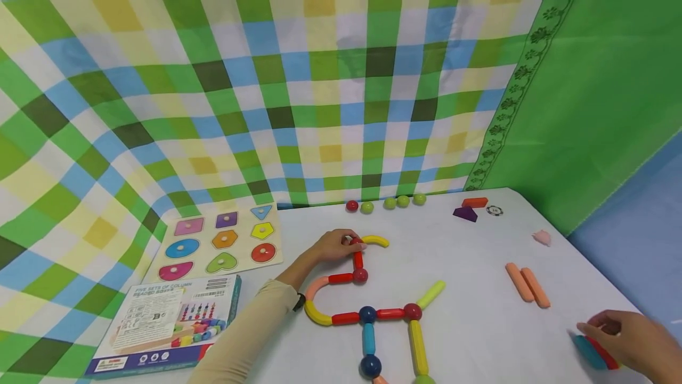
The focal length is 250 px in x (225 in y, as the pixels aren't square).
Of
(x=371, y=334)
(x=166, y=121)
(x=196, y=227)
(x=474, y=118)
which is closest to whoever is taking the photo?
(x=371, y=334)

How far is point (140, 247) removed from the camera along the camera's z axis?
1.923ft

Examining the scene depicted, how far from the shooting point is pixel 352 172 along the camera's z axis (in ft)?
2.131

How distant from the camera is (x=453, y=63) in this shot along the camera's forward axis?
0.478 meters

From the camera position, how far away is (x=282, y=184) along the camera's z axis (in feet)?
2.267

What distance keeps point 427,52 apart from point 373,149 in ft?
0.774

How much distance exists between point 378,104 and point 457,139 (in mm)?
238

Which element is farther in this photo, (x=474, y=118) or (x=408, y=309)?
(x=474, y=118)

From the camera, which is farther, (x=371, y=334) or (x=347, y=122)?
(x=347, y=122)

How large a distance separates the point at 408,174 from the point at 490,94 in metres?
0.266

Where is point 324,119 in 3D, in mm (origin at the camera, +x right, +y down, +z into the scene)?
(-26, -176, 540)

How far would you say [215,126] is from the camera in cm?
53.1

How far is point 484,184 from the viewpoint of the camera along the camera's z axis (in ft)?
2.448

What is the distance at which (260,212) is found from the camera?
2.342ft

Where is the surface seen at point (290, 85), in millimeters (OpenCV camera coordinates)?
(-91, -234, 491)

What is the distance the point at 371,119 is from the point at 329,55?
16.2 centimetres

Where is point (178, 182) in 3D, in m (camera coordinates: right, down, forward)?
(-0.406, -0.030, 0.641)

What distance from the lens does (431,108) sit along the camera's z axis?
0.533 meters

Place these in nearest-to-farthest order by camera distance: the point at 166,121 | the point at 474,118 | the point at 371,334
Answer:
the point at 371,334 < the point at 166,121 < the point at 474,118

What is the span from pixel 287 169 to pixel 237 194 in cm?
17.0

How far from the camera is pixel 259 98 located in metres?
0.508

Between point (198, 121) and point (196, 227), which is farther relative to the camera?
point (196, 227)

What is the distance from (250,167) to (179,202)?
0.240m
